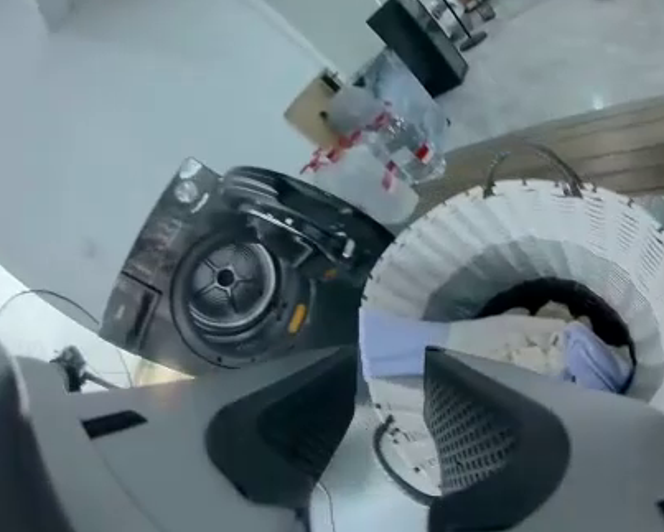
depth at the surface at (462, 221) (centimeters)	36
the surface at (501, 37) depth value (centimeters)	157
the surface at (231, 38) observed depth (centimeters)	132
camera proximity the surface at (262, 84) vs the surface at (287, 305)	surface at (287, 305)
